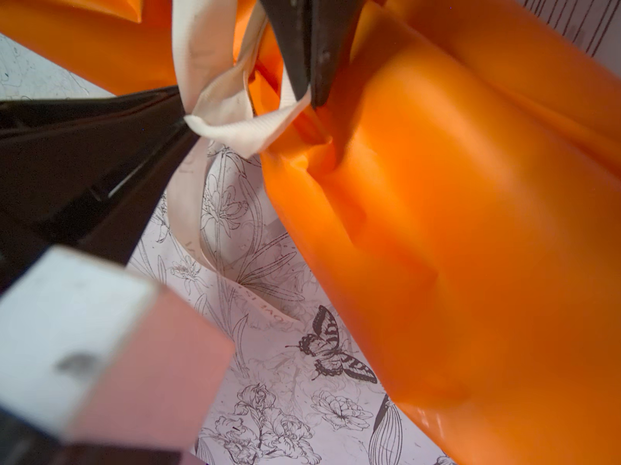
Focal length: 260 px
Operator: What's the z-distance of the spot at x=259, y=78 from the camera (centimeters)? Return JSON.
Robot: {"answer_cm": 10.3}
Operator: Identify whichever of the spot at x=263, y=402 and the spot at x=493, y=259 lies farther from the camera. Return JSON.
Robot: {"answer": "spot at x=263, y=402"}
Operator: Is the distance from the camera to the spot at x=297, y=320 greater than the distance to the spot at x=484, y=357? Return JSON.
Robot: {"answer": true}
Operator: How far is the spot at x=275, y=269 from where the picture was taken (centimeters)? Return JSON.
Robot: {"answer_cm": 21.6}
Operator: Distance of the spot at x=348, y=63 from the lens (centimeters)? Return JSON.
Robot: {"answer_cm": 8.9}
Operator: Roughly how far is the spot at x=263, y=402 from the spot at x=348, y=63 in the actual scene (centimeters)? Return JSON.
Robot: {"answer_cm": 32.8}
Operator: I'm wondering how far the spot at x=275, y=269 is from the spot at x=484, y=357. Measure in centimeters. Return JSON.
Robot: {"answer_cm": 16.4}
